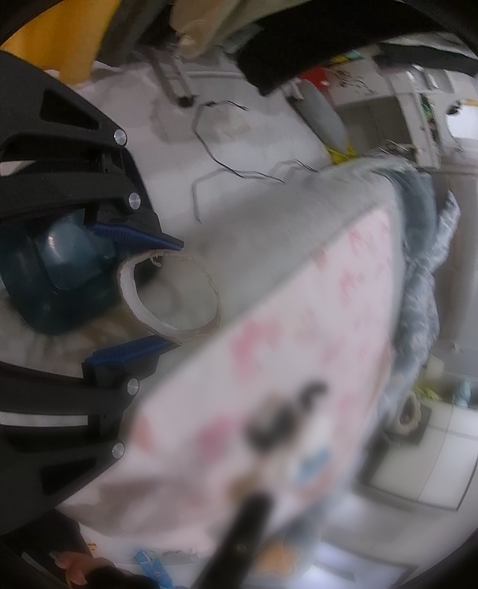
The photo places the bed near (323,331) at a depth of 28.5 centimeters.
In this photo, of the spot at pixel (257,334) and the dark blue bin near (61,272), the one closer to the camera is the spot at pixel (257,334).
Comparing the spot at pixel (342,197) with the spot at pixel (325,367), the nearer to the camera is the spot at pixel (325,367).
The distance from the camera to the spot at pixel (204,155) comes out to 60.9 centimeters.
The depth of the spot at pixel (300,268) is 26.1 centimeters.
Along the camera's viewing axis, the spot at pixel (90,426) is 6.0 centimeters out.
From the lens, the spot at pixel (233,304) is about 21.5 centimeters away.
